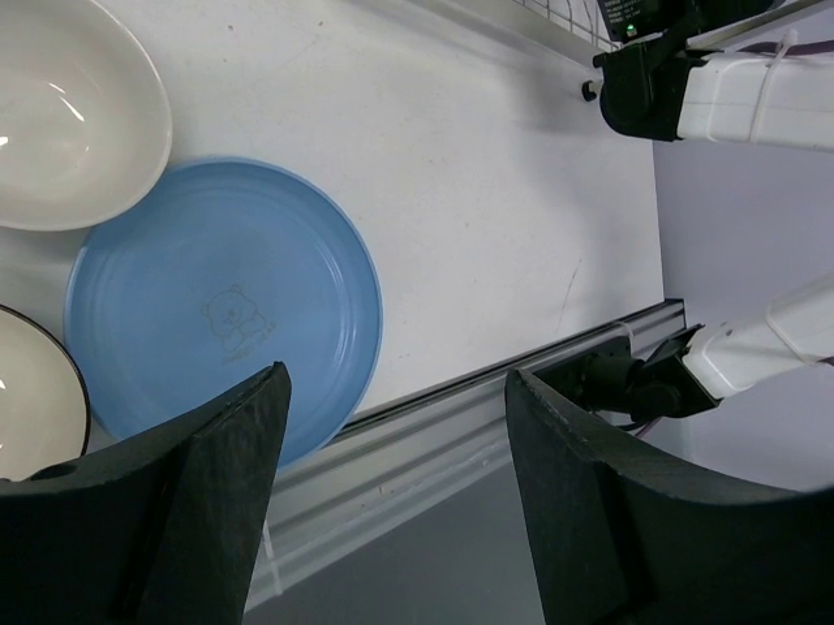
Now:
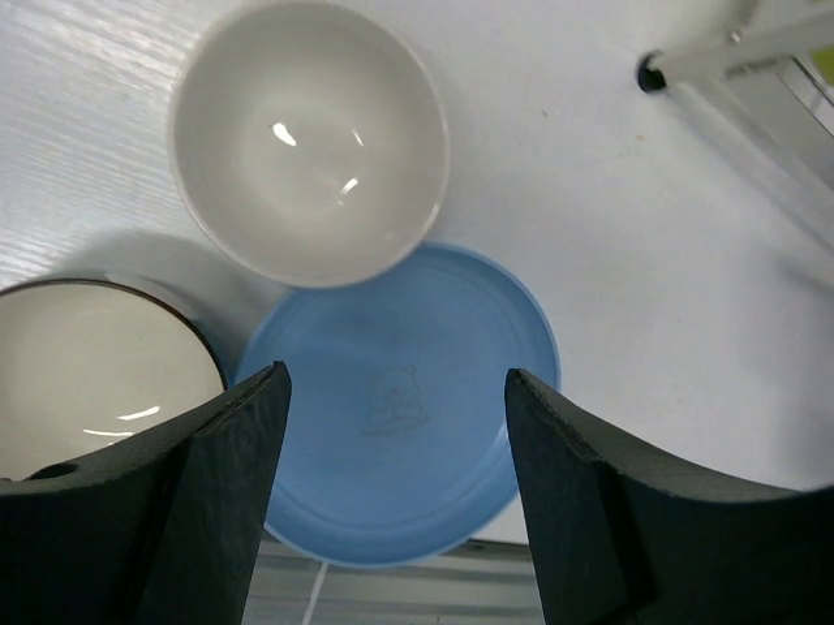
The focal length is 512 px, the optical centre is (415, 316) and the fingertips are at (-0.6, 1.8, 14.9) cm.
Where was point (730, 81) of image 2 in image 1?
out of view
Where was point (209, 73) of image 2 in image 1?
out of view
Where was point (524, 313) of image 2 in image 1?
[312, 203]
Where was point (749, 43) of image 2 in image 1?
out of view
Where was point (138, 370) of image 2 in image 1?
out of view
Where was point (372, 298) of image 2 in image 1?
[161, 234]
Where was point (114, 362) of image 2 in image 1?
out of view
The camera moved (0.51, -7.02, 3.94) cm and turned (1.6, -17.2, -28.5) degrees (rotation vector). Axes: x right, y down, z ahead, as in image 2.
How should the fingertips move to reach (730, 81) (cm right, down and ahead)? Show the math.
Match in image 1: out of view, so can't triangulate
Depth by eye ≈ 27.6 cm
Right of the camera ≈ 17.3 cm
Down from the camera ≈ -12.9 cm
From the fingertips = (right, down, depth) − fingertips = (17.3, -12.9, 27.6) − (-0.6, 1.8, 14.9) = (17.9, -14.7, 12.7) cm
Would closing now pinch that exact spot? no
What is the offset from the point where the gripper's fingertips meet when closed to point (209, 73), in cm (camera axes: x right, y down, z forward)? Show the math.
Match in image 1: out of view, so can't triangulate
Depth by eye ≈ 20.3 cm
Right of the camera = (x − centre x) × depth ÷ focal length = (209 − 415) × 20.3 ÷ 512 = -8.2 cm
Down from the camera = (y − centre y) × depth ÷ focal length = (73 − 316) × 20.3 ÷ 512 = -9.6 cm
From the fingertips = (right, down, depth) − fingertips = (-8.2, -9.6, 20.3) − (-0.6, 1.8, 14.9) = (-7.6, -11.4, 5.4) cm
Would closing now pinch that exact spot? no
